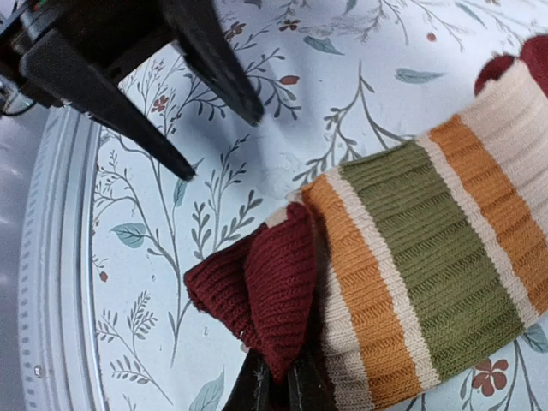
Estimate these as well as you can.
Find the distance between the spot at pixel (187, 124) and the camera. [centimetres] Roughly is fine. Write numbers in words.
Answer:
seventeen centimetres
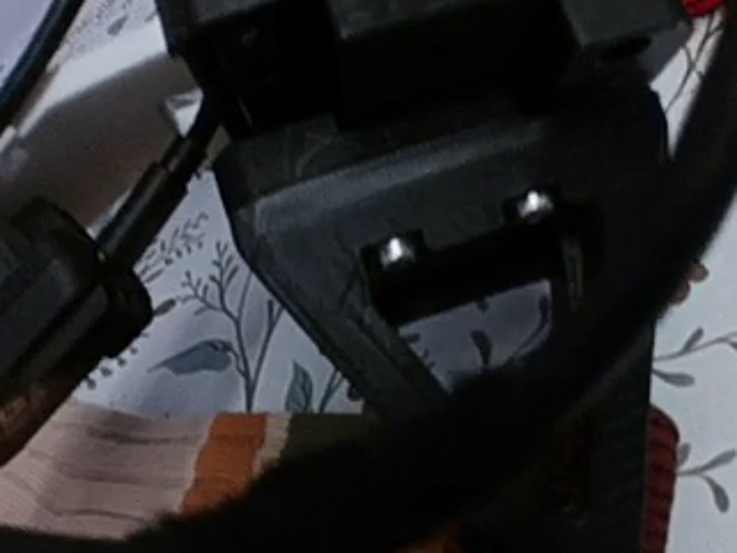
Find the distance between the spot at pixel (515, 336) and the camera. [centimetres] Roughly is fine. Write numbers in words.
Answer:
eighteen centimetres
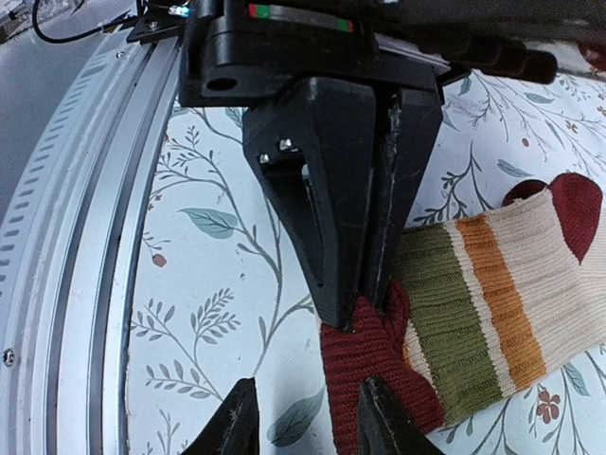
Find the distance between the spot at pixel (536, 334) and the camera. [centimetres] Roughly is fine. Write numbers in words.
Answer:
eleven centimetres
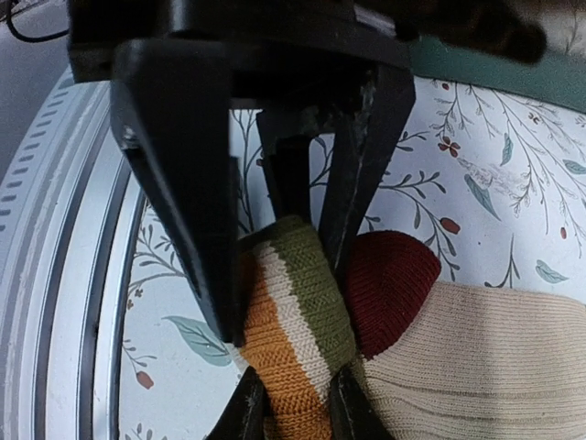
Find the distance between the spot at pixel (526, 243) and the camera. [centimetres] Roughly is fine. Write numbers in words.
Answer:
fourteen centimetres
